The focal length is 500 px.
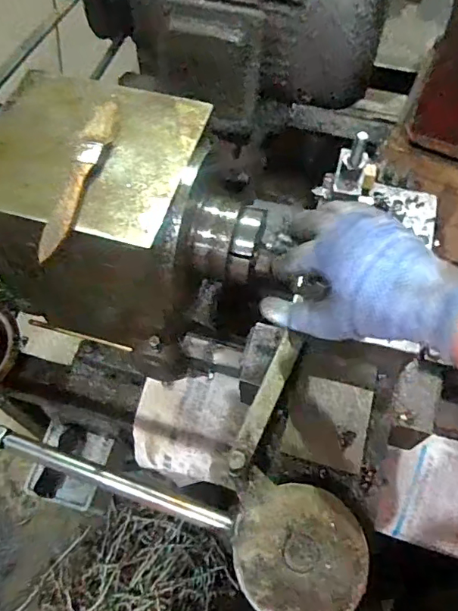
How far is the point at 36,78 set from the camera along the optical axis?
449 mm

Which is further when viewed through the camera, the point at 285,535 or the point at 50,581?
the point at 50,581

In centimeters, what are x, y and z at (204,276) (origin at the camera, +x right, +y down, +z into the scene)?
(-2.2, -2.6, 44.3)

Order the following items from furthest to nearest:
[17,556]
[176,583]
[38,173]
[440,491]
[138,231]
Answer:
[17,556] > [176,583] > [440,491] > [38,173] > [138,231]

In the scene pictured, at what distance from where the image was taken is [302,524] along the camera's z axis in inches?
15.17

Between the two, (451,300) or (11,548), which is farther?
(11,548)

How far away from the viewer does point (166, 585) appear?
3.479 ft

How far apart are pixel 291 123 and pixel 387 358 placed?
54.0 cm

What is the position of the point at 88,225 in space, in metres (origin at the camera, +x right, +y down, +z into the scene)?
(-0.102, -0.058, 0.364)

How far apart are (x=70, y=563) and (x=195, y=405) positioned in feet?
2.71

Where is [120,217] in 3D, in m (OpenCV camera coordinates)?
(-0.080, -0.065, 0.371)

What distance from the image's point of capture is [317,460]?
16.81 inches

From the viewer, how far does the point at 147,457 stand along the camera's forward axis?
0.62 m

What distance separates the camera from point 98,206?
37.4cm

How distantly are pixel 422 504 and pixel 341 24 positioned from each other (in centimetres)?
53.7

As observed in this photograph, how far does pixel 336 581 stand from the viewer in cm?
36.6

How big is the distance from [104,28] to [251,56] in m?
0.25

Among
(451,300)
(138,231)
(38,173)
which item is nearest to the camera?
(451,300)

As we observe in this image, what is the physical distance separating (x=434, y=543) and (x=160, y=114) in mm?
512

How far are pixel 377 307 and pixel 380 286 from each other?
0.042 feet

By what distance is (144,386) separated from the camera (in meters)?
0.60

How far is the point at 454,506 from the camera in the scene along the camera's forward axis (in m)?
0.54

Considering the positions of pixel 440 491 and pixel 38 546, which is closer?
pixel 440 491
